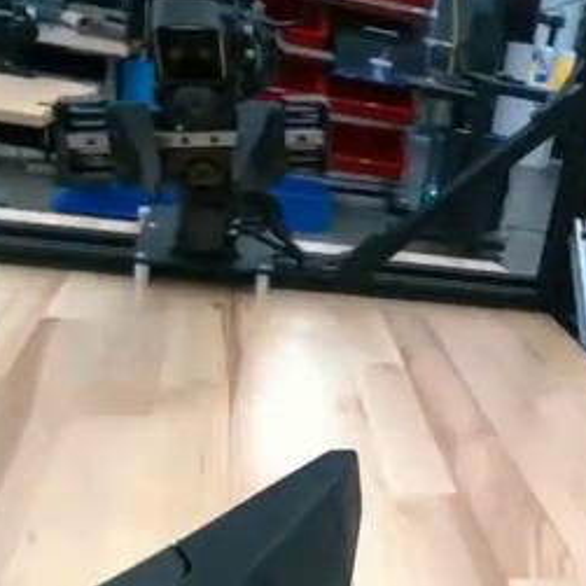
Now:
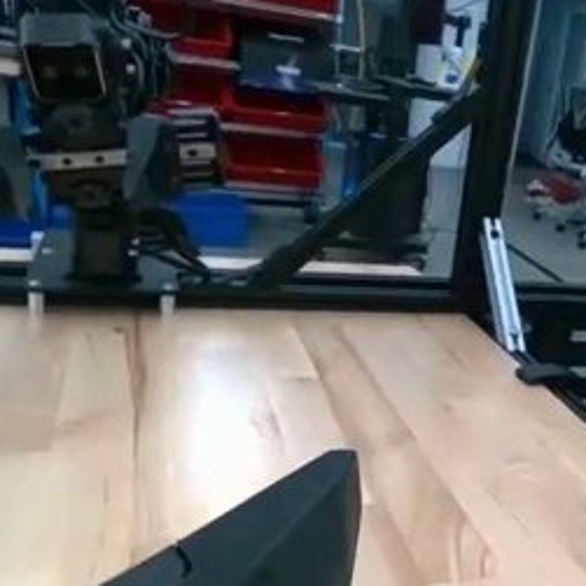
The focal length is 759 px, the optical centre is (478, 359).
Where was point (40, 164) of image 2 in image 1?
[161, 141]
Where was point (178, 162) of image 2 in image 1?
[284, 146]
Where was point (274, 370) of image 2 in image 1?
[361, 355]
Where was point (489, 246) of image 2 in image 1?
[578, 247]
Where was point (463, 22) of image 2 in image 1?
[556, 21]
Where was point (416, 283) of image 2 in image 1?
[503, 280]
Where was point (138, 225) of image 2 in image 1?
[243, 205]
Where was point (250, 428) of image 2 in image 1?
[337, 410]
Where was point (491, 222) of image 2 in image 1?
[582, 224]
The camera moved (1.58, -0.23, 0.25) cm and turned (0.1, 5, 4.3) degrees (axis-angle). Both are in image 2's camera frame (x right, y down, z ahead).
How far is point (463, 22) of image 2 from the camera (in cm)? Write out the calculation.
In image 1: (556, 21)
Lens distortion: small
Without the rotation = (556, 21) rotated by (-0.1, -5, -4.3) degrees = (464, 21)
Shift in x = 464 - 463 = 1 px, too small to triangulate
Depth by eye ~ 460.0 cm
